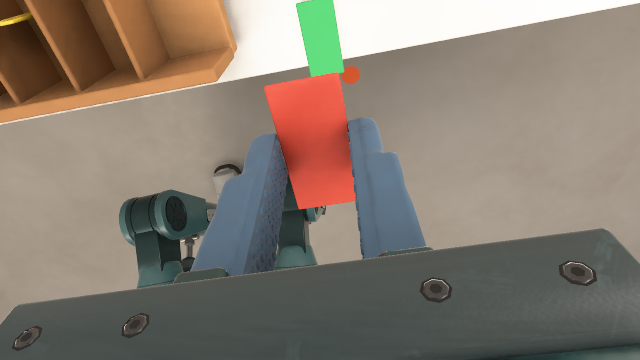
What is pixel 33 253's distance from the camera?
55.51 inches

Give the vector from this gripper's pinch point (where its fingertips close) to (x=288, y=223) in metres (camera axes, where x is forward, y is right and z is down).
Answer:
(0.547, -0.057, 0.094)

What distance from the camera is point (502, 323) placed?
0.170ft

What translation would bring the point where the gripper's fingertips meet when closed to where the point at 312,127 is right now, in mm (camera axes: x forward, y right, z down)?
(-7, -2, -7)

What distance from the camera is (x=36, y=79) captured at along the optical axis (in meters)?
0.268

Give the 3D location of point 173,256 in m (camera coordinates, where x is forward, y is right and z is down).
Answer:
(0.766, -0.299, 0.156)

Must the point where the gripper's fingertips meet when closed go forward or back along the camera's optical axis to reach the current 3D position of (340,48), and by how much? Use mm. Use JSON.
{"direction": "forward", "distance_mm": 144}

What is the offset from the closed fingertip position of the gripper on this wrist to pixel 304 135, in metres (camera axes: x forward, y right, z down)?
(-0.005, -0.005, -0.004)

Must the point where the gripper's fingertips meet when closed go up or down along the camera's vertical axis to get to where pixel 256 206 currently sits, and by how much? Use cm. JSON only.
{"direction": "down", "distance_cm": 2.1}

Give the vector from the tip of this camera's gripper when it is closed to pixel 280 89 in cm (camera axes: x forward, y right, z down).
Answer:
(-1.5, -1.3, -2.0)

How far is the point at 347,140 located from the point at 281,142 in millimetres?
26

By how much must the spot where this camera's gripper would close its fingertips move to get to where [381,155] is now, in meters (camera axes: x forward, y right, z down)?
(-0.035, 0.021, 0.005)

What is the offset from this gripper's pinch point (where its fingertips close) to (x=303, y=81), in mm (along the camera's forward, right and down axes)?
(-17, -5, -22)

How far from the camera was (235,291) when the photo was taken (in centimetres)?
6.6

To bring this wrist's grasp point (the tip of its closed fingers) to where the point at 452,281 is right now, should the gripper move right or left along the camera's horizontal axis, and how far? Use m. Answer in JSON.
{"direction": "right", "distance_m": 0.022}

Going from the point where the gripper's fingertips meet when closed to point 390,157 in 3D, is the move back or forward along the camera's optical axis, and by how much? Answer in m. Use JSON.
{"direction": "back", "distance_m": 0.037}

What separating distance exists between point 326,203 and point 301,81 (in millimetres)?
56

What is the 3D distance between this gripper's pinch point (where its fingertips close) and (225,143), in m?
1.034

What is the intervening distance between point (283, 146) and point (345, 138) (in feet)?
0.082

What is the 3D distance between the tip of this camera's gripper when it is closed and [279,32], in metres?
0.175
